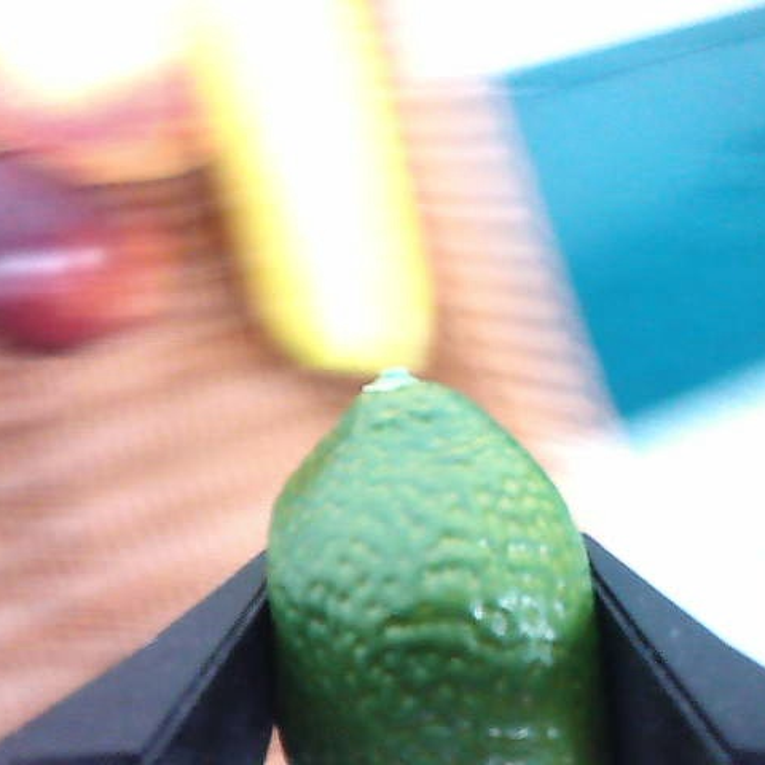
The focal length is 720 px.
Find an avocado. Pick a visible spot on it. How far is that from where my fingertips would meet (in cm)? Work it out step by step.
Where the fingertips would meet: at (443, 557), depth ≈ 12.3 cm
Avocado: at (429, 582), depth ≈ 8.3 cm
Forward = object depth − fingertip depth = 8.3 − 12.3 = -4.0 cm
Right of the fingertips ≈ -0.2 cm
Down from the fingertips ≈ -0.7 cm
Straight-line distance = √(forward² + right² + down²) = √((-4.0)² + (-0.2)² + (-0.7)²) = 4.1 cm
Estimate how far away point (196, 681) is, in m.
0.081
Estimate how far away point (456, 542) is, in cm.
8.6
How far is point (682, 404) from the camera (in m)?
0.295
